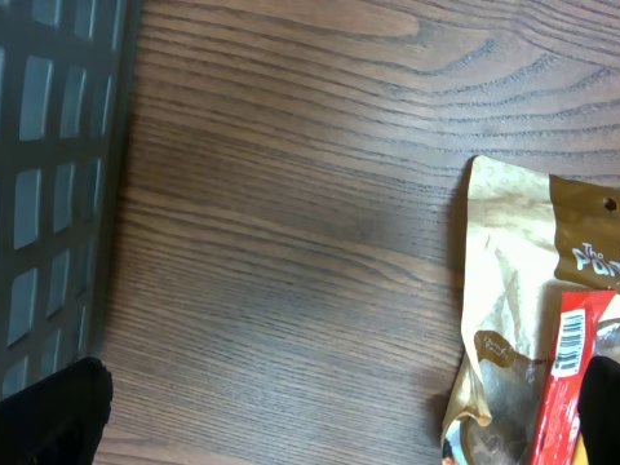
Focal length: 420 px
In this photo, does pixel (129, 296) lie less than 600 millimeters from the point the shot was taken from?
yes
How far off is pixel (255, 425) from whoever took this picture? Give it in millimeters. Number only.
272
Give me the range from the camera to pixel (318, 242). Give it in millimeters. Number only.
242
Now determine: pixel (594, 410) or pixel (133, 132), which is farther from the camera?
pixel (133, 132)
Where along the depth axis is pixel (328, 327), counting from the camera? Give it in millimeters. Number only.
253
Depth reading at pixel (122, 401)? Give it in millimeters. Number only.
277
